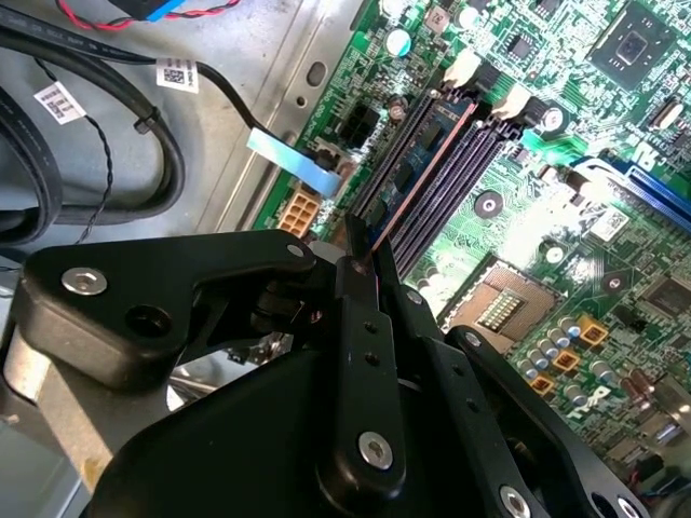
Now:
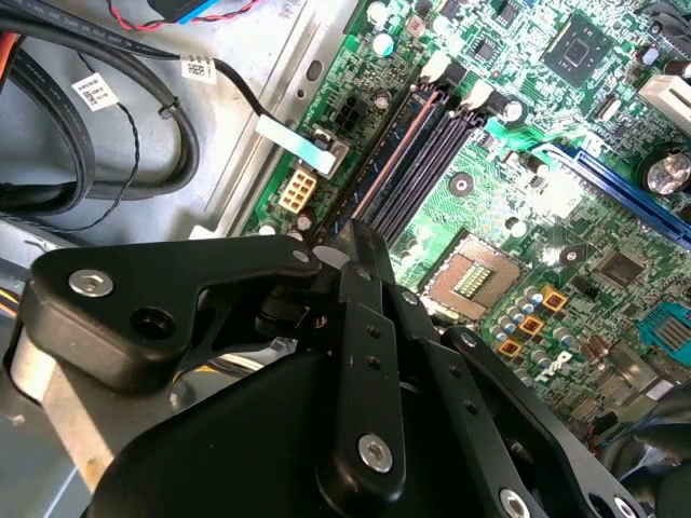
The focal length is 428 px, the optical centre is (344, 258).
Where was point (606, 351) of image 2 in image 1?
[651, 388]
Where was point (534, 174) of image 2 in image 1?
[575, 192]
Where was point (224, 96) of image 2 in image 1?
[210, 106]
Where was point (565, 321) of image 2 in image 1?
[603, 353]
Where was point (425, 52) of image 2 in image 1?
[449, 50]
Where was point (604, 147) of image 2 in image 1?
[658, 159]
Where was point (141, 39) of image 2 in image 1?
[111, 40]
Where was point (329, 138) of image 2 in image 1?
[335, 154]
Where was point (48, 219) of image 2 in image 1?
[12, 249]
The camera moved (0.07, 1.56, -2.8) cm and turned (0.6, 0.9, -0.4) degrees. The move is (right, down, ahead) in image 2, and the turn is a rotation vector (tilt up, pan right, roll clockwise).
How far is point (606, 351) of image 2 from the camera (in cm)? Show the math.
In image 1: (651, 388)
Lens distortion: small
Without the rotation = (651, 388) rotated by (-0.6, -0.9, 0.4) degrees = (641, 394)
Disparity in y = 394 - 351 = 43 px
Pixels from centre = 394 - 258 = 136 px
Depth = (focal length × move down - pixels from centre × move ahead) / disparity = (428 × 1.56 - 136 × (-2.8)) / 43 = (667.68 - (-380.8)) / 43 = 1048.48 / 43 = 24.4 cm
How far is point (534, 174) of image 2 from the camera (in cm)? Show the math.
In image 1: (575, 192)
Lens distortion: small
Without the rotation = (575, 192) rotated by (-0.6, -0.9, 0.4) degrees = (566, 199)
Disparity in x = 566 - 534 = 32 px
Pixels from centre = 566 - 344 = 222 px
Depth = (focal length × move right - pixels from centre × move ahead) / disparity = (428 × 0.07 - 222 × (-2.8)) / 32 = (29.96 - (-621.6)) / 32 = 651.56 / 32 = 20.4 cm
